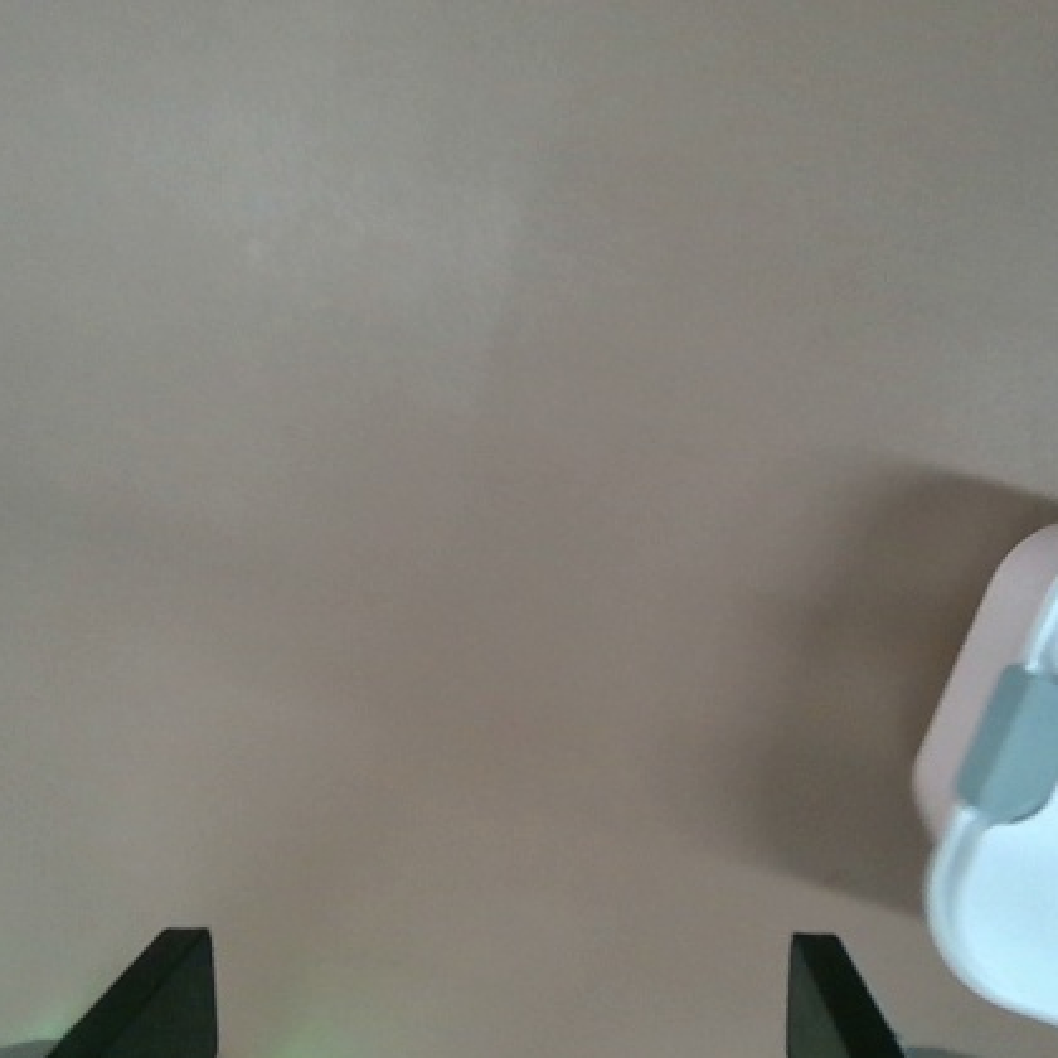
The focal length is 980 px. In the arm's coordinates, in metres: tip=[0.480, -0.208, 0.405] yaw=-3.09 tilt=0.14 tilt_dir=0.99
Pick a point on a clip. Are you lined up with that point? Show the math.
Clip: at (1021, 746)
Spot straight below the gripper: (603, 579)
Error right in the picture ≈ 0.180 m
Error up in the picture ≈ -0.045 m
Picture right, in the arm's axes = (cos(yaw), sin(yaw)) = (cos(-3.09), sin(-3.09)) = (-0.999, -0.052)
Picture up, in the arm's axes = (-sin(yaw), cos(yaw)) = (0.052, -0.999)
Move = error right * picture right + error up * picture up = 0.180 * (-0.999, -0.052) + (-0.045) * (0.052, -0.999) = (-0.182, 0.036) m
New position = tip + move = (0.480, -0.208) + (-0.182, 0.036) = (0.298, -0.172) m
Length of the move = sqrt((-0.182)^2 + 0.036^2) = 0.186 m
Lined up (within 0.02 m)? 0.186 >= 0.02, so no
